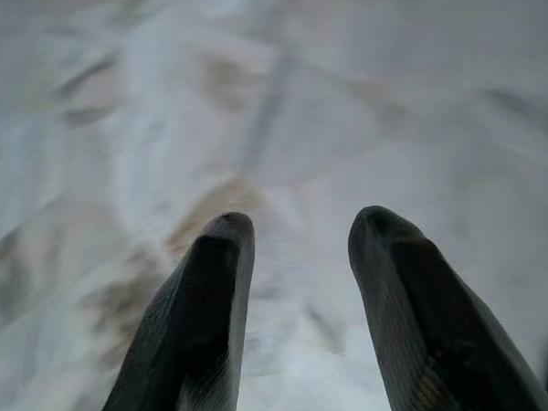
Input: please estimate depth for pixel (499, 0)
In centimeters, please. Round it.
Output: Roughly 84 cm.
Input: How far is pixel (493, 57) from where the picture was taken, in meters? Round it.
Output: Roughly 0.83 m from the viewpoint.
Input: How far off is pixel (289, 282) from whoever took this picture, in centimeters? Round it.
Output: Pixel (289, 282) sits about 88 cm away.
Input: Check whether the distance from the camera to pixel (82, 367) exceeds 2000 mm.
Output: no
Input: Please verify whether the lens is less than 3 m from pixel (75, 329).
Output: yes
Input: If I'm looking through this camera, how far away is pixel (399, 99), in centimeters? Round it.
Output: 87 cm, roughly.
